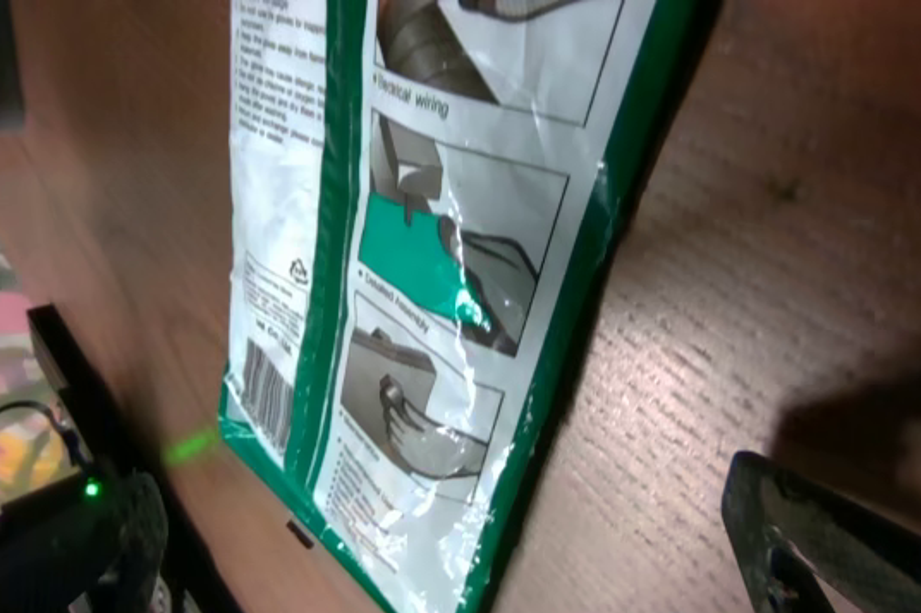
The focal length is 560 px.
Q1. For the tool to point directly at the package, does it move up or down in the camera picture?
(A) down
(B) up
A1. B

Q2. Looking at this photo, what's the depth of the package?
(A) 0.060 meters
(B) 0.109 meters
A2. B

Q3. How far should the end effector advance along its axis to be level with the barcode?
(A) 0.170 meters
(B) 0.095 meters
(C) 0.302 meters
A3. B

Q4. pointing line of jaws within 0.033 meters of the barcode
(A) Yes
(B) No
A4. B

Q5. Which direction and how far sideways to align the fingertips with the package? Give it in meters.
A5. right 0.003 meters

